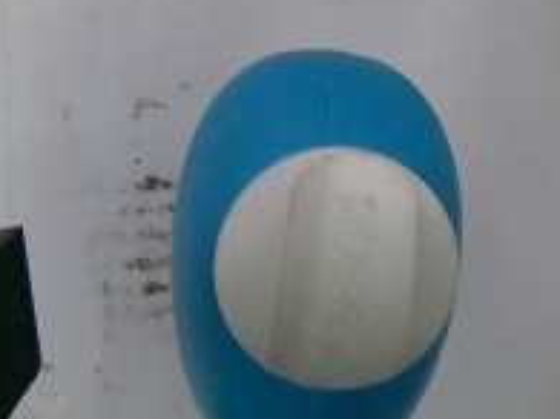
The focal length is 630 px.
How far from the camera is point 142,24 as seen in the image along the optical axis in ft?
0.867

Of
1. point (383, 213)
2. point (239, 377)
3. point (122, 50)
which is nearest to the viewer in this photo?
point (383, 213)

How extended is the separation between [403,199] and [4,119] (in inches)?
9.25

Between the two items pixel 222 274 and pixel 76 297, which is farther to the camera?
pixel 76 297

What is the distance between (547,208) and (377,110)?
7.81 inches

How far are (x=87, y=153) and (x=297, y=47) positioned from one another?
0.328 ft

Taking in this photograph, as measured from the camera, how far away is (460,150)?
10.69 inches

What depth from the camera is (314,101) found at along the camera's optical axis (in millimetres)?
103

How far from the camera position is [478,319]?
0.276 metres

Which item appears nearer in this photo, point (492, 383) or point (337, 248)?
point (337, 248)

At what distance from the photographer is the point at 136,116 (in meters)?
0.266

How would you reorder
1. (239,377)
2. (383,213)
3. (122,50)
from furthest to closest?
1. (122,50)
2. (239,377)
3. (383,213)

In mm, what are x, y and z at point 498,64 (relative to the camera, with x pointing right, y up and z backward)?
(93, 62, -270)

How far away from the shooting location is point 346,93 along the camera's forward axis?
0.343ft

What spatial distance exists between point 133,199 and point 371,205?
0.208 metres

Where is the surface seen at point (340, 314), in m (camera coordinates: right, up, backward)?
(0.007, -0.013, -0.077)

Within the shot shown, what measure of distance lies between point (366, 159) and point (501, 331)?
229mm

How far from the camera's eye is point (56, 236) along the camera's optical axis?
0.268 meters

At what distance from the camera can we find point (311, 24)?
26.7 centimetres

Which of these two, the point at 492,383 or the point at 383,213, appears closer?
the point at 383,213

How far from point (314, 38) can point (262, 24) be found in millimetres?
23

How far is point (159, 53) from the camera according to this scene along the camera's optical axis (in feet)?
0.870

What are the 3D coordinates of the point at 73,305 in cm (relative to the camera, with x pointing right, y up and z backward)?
(-9.0, -4.2, -27.0)
